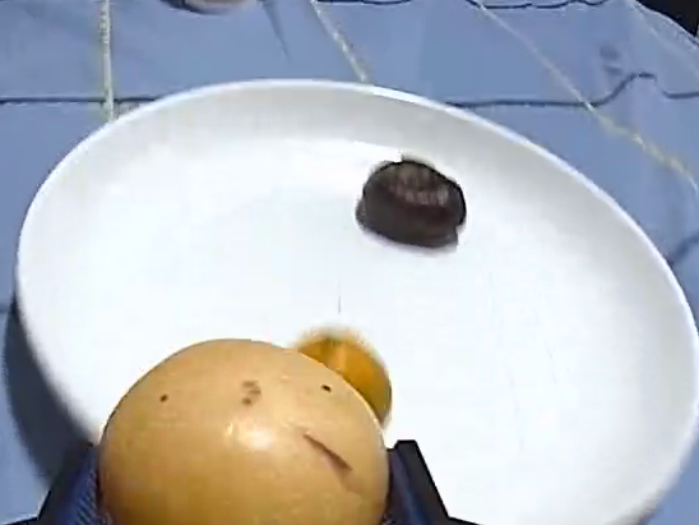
Q: Would nudging the wrinkled dark-purple round fruit at (x=411, y=203) leftward in the camera's view give it more room from the yellow-orange round fruit at (x=240, y=463)?
A: No.
Q: Measuring how far the wrinkled dark-purple round fruit at (x=411, y=203) is from the yellow-orange round fruit at (x=240, y=463), with the tape's end hooked on the yellow-orange round fruit at (x=240, y=463), which way does the tape run across the photo: left or right?
A: Right.
Q: If you read the image row by row starting at the top edge, which of the wrinkled dark-purple round fruit at (x=411, y=203) or the yellow-orange round fruit at (x=240, y=463) comes up first?
A: The wrinkled dark-purple round fruit.
Q: If this image loads line by line from the top down, which of the wrinkled dark-purple round fruit at (x=411, y=203) or the yellow-orange round fruit at (x=240, y=463) appears on screen first?
A: The wrinkled dark-purple round fruit.
Q: If the only one of the wrinkled dark-purple round fruit at (x=411, y=203) and the yellow-orange round fruit at (x=240, y=463) left unmoved is the one nearest the lens, is the yellow-orange round fruit at (x=240, y=463) left unmoved?
A: Yes.
